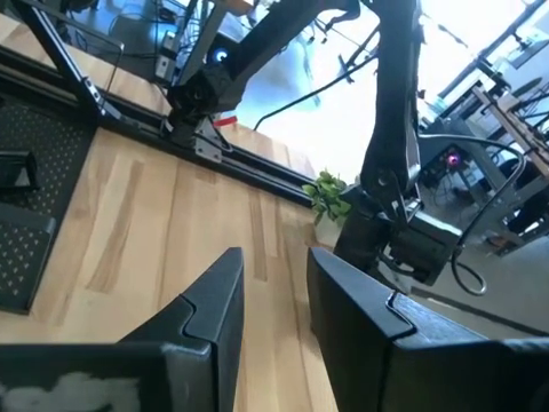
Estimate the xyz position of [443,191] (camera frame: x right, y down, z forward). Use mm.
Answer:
(1600, -138, 3655)

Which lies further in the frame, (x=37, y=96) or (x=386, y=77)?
(x=37, y=96)

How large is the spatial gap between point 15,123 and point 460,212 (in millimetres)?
3784

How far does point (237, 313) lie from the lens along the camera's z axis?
83 mm

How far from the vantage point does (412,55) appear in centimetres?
41.0

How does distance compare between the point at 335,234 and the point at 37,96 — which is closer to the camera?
the point at 37,96

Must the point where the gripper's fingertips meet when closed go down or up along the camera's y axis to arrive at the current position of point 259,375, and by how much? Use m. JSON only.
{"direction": "down", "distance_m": 0.195}

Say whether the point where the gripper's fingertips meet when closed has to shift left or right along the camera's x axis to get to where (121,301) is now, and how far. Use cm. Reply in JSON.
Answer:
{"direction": "left", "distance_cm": 18.1}

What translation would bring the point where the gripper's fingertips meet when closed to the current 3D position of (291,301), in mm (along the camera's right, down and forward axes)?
(22, 129, 466)

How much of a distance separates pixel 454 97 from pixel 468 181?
50.73 inches

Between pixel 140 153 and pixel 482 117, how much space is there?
381.2 centimetres

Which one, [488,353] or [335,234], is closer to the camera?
[488,353]

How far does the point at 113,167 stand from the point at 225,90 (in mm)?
202

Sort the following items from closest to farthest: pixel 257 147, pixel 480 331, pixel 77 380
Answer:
1. pixel 77 380
2. pixel 257 147
3. pixel 480 331

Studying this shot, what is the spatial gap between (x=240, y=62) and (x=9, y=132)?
1.080 feet

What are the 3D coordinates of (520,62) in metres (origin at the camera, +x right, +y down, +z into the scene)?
(2.442, -1.427, 3.835)

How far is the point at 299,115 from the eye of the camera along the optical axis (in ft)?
10.359

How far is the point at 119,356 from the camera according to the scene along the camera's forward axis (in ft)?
0.110

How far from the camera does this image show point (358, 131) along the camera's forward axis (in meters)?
3.687

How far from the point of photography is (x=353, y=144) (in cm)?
339.9

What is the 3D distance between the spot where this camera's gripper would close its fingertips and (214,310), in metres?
0.044

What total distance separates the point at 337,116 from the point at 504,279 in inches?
79.57

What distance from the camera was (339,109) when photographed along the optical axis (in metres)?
3.768

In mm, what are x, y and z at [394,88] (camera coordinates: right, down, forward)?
(133, -131, 425)

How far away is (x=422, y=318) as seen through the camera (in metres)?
0.067

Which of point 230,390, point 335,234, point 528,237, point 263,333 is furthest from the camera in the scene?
point 528,237

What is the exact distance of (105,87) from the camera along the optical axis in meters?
0.628
